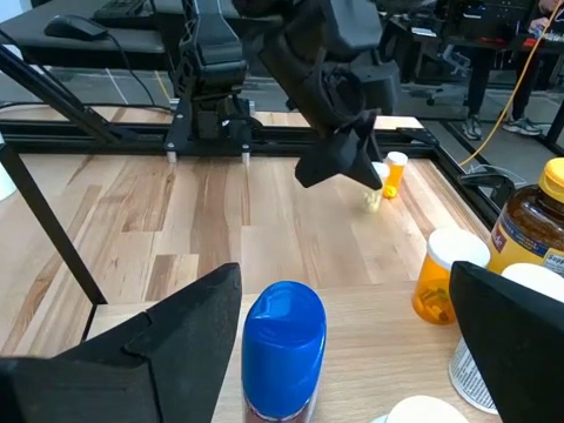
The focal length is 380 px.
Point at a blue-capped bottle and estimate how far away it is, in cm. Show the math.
Location: (286, 321)
Endpoints: (242, 351), (323, 351)
Size in the image = 323 - 242 = 81 px
Actual size: about 3.8 cm
Distance from the camera = focal length * actual size / size in the image = 380 * 3.8 / 81 = 17.8 cm
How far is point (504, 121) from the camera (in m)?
3.256
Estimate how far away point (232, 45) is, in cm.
48.9
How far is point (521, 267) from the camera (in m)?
0.227
